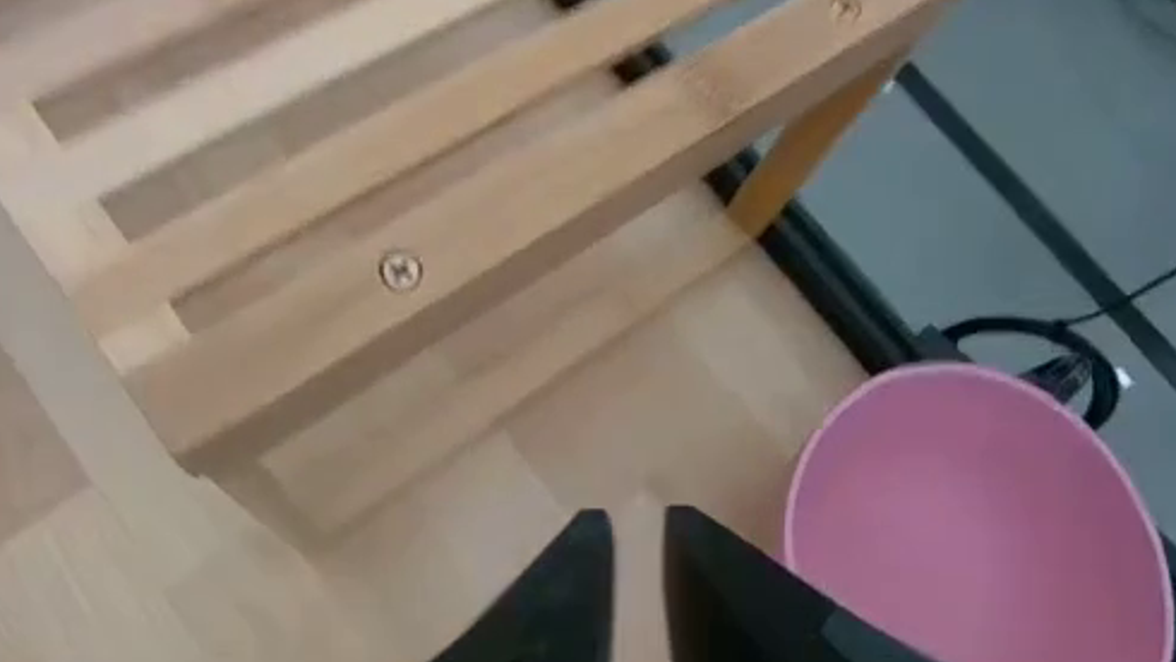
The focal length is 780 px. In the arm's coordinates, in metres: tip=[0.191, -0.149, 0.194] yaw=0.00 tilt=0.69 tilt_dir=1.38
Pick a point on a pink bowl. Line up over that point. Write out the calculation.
Pink bowl: at (968, 524)
Spot straight below the gripper: (503, 614)
Gap right in the image ≈ 0.212 m
Gap up in the image ≈ 0.042 m
Image right, in the arm's axes = (cos(yaw), sin(yaw)) = (cos(0.00), sin(0.00)) = (1.000, 0.000)
Image up, in the arm's axes = (-sin(yaw), cos(yaw)) = (0.000, 1.000)
Move = gap right × image right + gap up × image up = 0.212 × (1.000, 0.000) + 0.042 × (0.000, 1.000) = (0.212, 0.042) m
Goal = tip + move = (0.191, -0.149) + (0.212, 0.042) = (0.403, -0.107) m
Length of the move = √(0.212² + 0.042²) = 0.216 m
Already lined up (within 0.02 m)? 0.216 ≥ 0.02, so no
